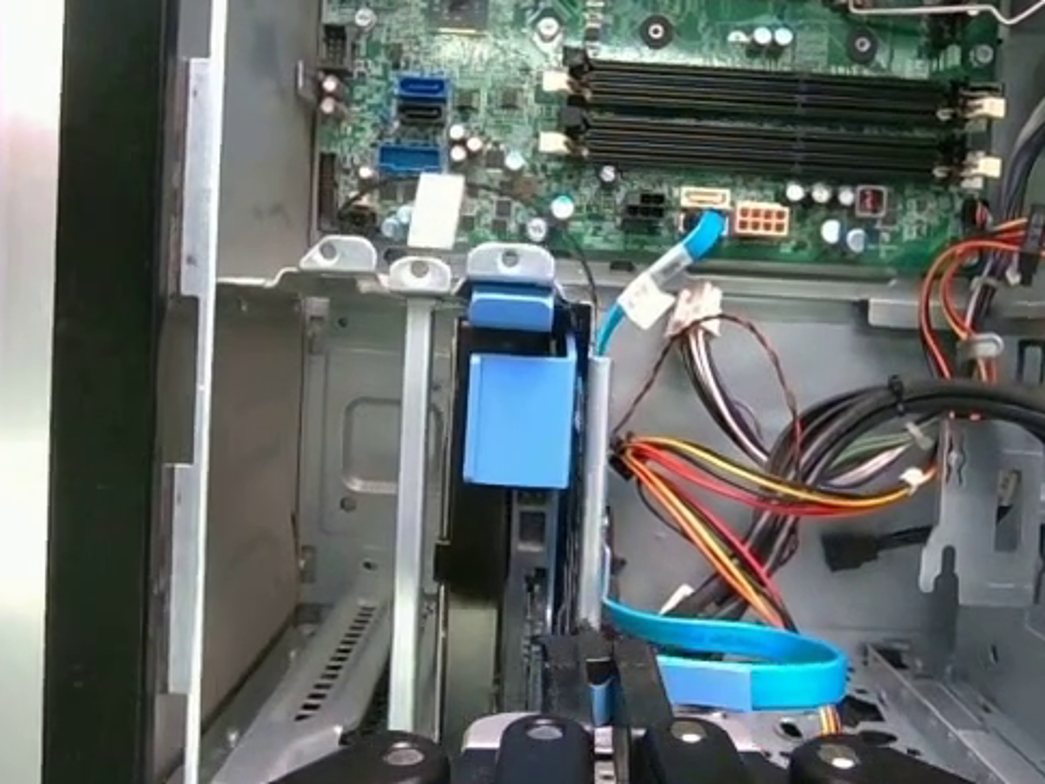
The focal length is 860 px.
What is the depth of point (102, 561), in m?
0.15
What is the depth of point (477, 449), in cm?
17.0
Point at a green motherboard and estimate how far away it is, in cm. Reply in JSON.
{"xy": [584, 16], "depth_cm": 30.6}
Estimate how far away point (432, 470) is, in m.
0.18
